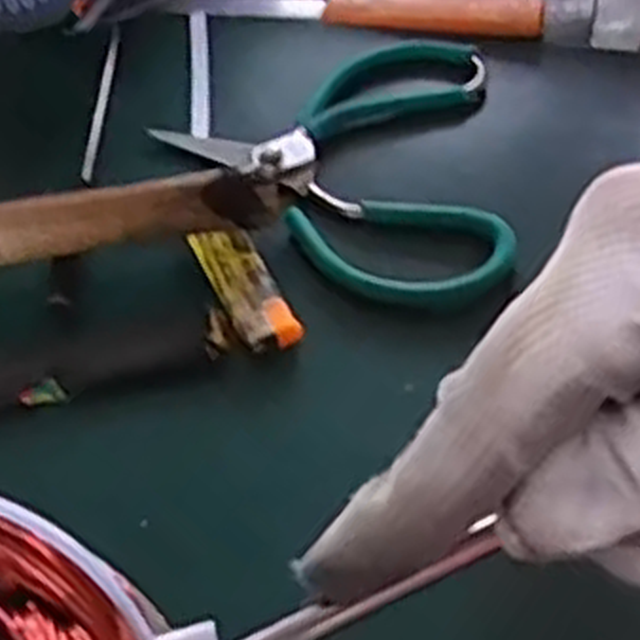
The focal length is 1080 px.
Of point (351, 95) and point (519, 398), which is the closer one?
point (519, 398)

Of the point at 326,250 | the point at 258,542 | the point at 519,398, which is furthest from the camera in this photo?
the point at 326,250

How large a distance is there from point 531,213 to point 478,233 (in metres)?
0.032

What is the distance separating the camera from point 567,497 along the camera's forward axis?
20.3 centimetres

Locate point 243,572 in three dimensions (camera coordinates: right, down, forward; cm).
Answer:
(-2.6, 8.4, 37.8)

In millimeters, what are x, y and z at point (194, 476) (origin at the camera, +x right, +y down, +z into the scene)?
(-45, 56, 403)

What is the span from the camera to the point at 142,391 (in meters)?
0.426

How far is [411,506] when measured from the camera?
0.654ft

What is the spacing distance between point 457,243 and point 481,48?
0.135 m

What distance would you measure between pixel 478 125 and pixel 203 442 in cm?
20.4

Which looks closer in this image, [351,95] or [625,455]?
[625,455]

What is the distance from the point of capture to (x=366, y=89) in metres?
0.516

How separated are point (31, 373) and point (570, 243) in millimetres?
287

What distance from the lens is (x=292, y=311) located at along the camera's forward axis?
43.8cm

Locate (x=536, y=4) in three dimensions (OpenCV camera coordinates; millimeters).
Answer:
(112, -162, 537)

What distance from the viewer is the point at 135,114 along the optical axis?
21.20 inches

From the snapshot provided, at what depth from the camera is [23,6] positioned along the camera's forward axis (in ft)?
1.902

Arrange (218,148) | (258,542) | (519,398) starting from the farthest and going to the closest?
(218,148), (258,542), (519,398)

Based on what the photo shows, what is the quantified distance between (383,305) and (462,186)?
3.10 inches

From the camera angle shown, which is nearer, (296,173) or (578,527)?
(578,527)

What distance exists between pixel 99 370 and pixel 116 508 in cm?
6.1

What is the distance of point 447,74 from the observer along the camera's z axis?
521 millimetres

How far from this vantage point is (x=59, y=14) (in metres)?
0.576
